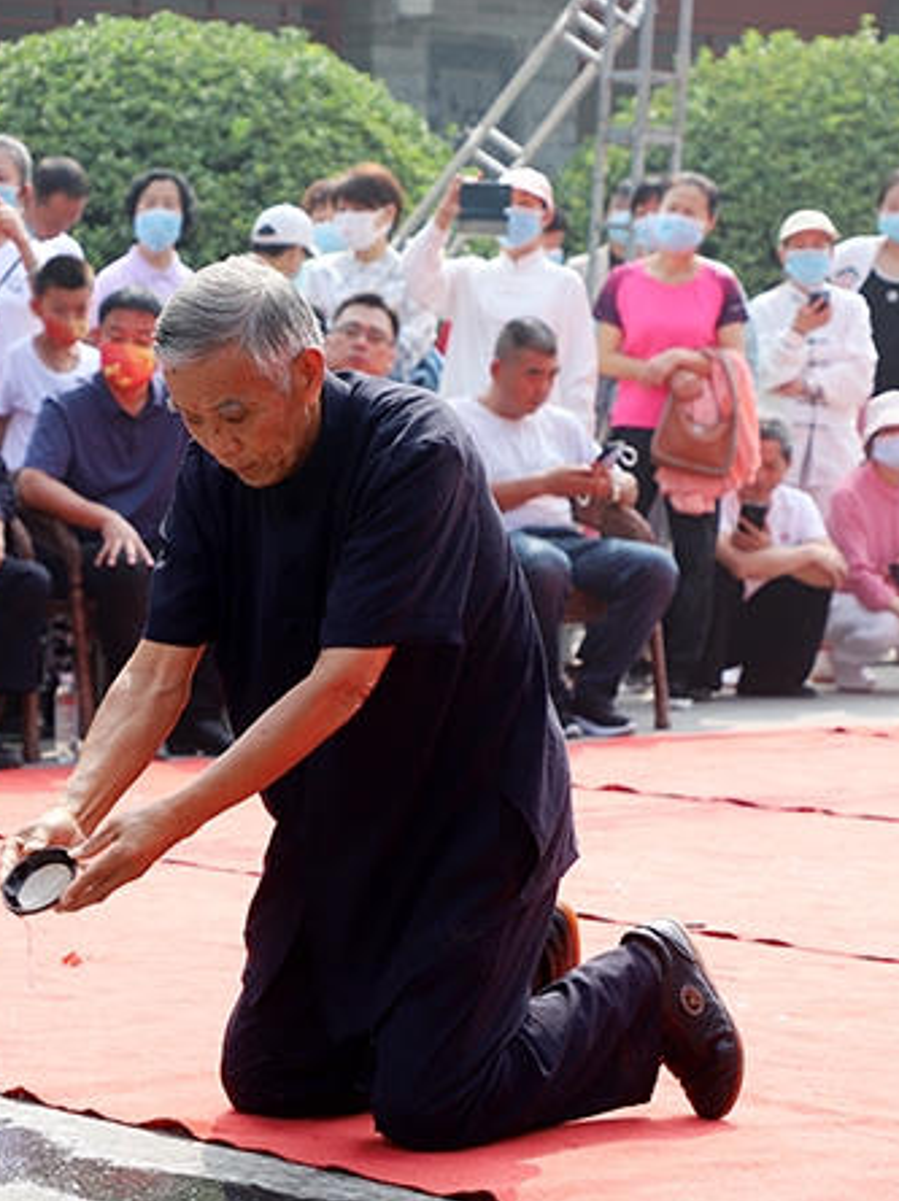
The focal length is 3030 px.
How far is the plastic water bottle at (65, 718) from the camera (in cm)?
996.1
